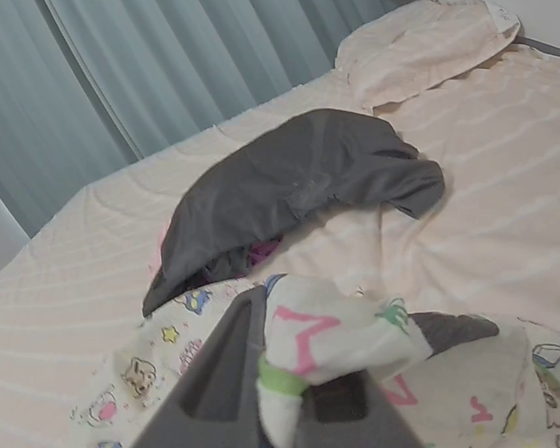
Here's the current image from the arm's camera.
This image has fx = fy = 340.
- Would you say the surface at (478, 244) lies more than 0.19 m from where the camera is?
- Yes
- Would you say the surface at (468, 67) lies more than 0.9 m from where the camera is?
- No
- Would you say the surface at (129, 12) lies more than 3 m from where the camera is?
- No
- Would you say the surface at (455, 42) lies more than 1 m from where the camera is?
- No
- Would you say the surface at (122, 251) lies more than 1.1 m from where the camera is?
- No
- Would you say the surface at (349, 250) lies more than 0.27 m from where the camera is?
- Yes
